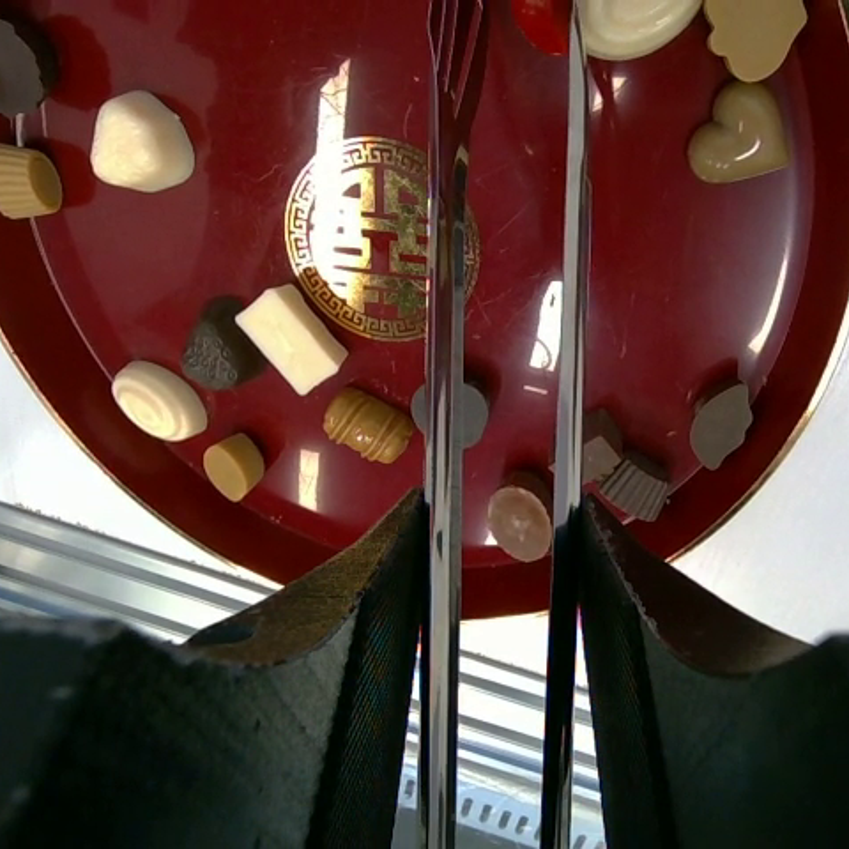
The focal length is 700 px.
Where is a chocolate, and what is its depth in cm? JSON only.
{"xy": [221, 358], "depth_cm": 25.4}
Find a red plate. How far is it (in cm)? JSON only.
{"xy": [717, 282], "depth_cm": 22.3}
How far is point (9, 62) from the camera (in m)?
0.21
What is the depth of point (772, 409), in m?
0.23
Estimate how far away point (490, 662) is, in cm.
33.0
